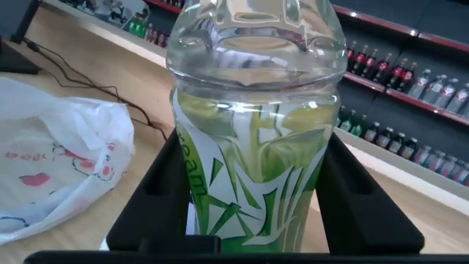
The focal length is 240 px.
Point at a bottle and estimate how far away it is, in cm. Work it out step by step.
Location: (418, 88)
Edge pixels: (412, 96), (429, 69)
Apparent size = √((429 − 412)² + (96 − 69)²) = 32 px
Actual size ≈ 21.3 cm
Depth = focal length × actual size / apparent size = 240 × 21.3 / 32 = 159.8 cm
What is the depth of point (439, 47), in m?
1.521
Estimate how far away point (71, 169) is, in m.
0.327
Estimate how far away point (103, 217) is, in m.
0.275
